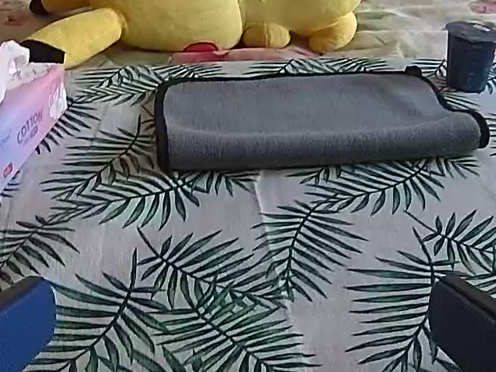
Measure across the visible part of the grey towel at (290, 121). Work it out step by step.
Physical span ~ 27.0 cm
Opposite edges: (156, 127), (476, 113)
Apparent span = sqrt((476 - 156)**2 + (127 - 113)**2) = 320 px
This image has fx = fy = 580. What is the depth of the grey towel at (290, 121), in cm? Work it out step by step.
Depth = focal length * physical span / apparent span = 580 * 27.0 / 320 = 48.9 cm
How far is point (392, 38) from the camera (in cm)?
77.1
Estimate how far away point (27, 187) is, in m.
0.42
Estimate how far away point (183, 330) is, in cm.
30.2
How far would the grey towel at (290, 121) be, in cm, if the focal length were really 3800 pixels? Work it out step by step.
Depth = focal length * physical span / apparent span = 3800 * 27.0 / 320 = 320.6 cm
